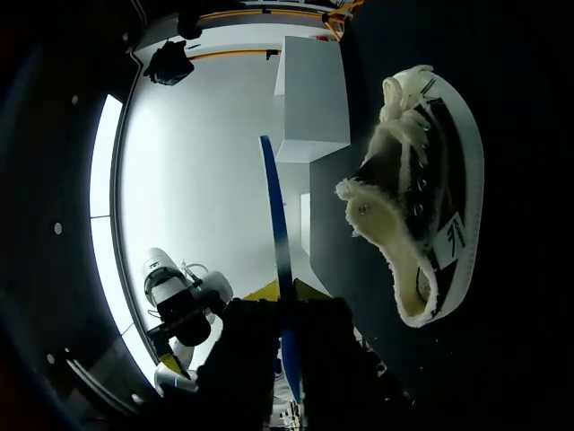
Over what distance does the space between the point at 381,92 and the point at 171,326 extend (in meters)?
0.48

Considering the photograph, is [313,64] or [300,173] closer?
[313,64]

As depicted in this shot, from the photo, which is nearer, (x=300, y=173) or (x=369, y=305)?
(x=369, y=305)

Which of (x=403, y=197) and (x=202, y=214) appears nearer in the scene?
(x=403, y=197)

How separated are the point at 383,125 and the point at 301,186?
1.44 meters

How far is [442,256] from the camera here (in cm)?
10.0

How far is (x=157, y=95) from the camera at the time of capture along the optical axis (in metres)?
1.27

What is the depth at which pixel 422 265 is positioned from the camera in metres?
0.10

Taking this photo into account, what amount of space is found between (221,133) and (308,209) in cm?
95.8

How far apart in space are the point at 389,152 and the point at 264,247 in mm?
1484

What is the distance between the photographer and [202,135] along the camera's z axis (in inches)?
54.43

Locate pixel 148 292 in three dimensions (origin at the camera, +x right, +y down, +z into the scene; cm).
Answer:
(-25.7, 14.3, 25.2)

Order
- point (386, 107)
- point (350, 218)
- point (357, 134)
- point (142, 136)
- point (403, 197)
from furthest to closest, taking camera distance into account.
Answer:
point (142, 136), point (357, 134), point (350, 218), point (386, 107), point (403, 197)

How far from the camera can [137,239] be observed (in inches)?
53.80

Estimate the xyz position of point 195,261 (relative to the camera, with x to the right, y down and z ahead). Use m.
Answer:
(-0.813, 0.415, 1.460)

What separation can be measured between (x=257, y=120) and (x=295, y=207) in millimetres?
806

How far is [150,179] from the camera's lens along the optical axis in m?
1.34

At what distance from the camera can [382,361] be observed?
0.22 m

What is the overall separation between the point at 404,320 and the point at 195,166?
63.75 inches

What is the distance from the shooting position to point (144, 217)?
1363mm

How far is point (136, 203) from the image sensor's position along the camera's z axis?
4.400ft

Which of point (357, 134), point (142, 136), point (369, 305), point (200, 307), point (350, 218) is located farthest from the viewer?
point (142, 136)

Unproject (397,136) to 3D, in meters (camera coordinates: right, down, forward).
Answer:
(0.079, -0.056, 0.113)
